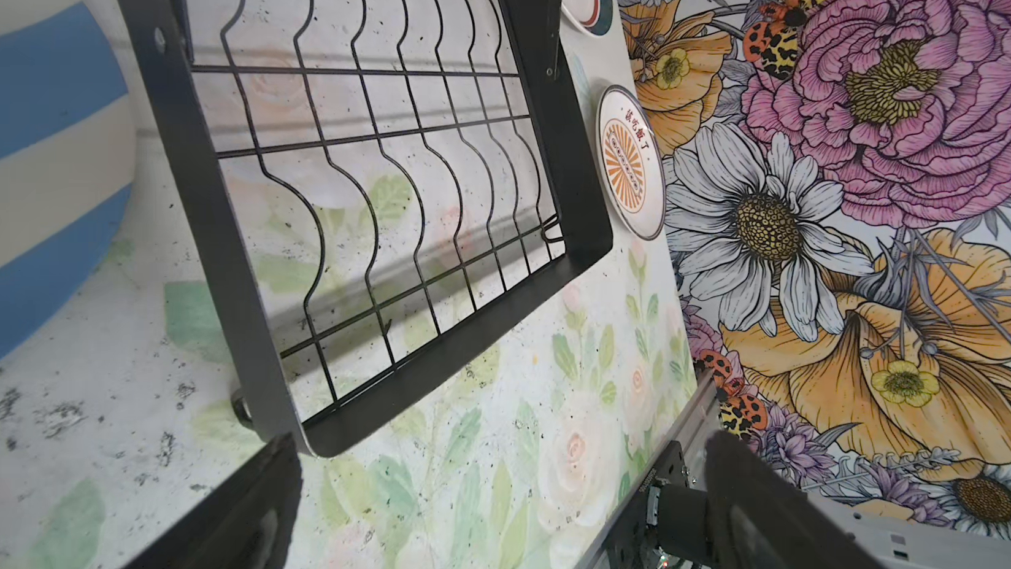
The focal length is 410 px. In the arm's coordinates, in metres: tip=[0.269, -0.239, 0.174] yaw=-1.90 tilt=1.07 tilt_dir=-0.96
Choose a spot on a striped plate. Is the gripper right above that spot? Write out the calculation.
Striped plate: pixel (31, 118)
Spot straight below the gripper: (255, 418)
Error right in the image: about -0.097 m
Error up in the image: about 0.103 m
Image right, in the arm's axes = (cos(yaw), sin(yaw)) = (cos(-1.90), sin(-1.90)) = (-0.323, -0.946)
Image up, in the arm's axes = (-sin(yaw), cos(yaw)) = (0.946, -0.323)
Move = error right * image right + error up * image up = -0.097 * (-0.323, -0.946) + 0.103 * (0.946, -0.323) = (0.129, 0.058) m
Goal = tip + move = (0.269, -0.239) + (0.129, 0.058) = (0.398, -0.181) m
Distance to move = sqrt(0.129^2 + 0.058^2) = 0.141 m
Lined up (within 0.02 m)? 0.141 >= 0.02, so no
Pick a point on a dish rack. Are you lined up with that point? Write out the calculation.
Dish rack: pixel (342, 26)
Spot straight below the gripper: (255, 418)
Error right in the image: about 0.010 m
Error up in the image: about 0.213 m
Image right, in the arm's axes = (cos(yaw), sin(yaw)) = (cos(-1.90), sin(-1.90)) = (-0.323, -0.946)
Image up, in the arm's axes = (-sin(yaw), cos(yaw)) = (0.946, -0.323)
Move = error right * image right + error up * image up = 0.010 * (-0.323, -0.946) + 0.213 * (0.946, -0.323) = (0.198, -0.078) m
Goal = tip + move = (0.269, -0.239) + (0.198, -0.078) = (0.467, -0.317) m
Distance to move = sqrt(0.198^2 + (-0.078)^2) = 0.213 m
Lined up (within 0.02 m)? 0.213 >= 0.02, so no
